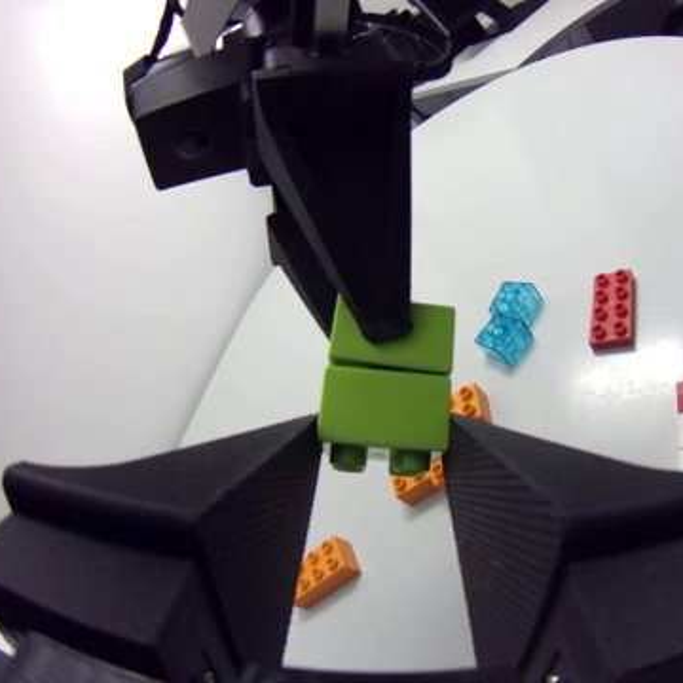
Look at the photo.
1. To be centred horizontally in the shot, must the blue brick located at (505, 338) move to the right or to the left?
left
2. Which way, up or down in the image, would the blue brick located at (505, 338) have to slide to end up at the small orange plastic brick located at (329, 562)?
down
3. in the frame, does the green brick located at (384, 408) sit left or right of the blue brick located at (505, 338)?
left
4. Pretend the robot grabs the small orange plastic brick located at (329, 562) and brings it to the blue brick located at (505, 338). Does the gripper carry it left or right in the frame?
right
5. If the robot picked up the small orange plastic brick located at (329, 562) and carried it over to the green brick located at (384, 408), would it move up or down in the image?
up
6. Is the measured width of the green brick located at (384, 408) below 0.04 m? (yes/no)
yes
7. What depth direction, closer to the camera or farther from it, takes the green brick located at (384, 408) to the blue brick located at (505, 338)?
farther
